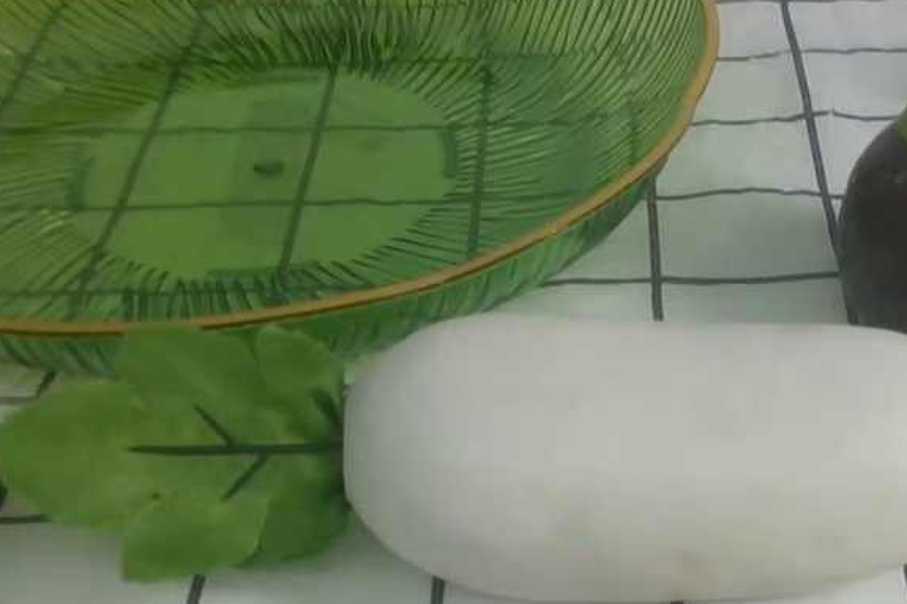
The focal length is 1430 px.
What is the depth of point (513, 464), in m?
0.26
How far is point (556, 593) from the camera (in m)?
0.28
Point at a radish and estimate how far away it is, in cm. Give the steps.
Position in the image: (589, 461)
Endpoints: (498, 595), (509, 313)
Span in pixels = sqrt((509 - 498)**2 + (595 - 313)**2) = 282 px
Real span ~ 5.6 cm
Depth = focal length * real span / span in pixels = 1430 * 5.6 / 282 = 28.4 cm
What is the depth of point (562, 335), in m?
0.28
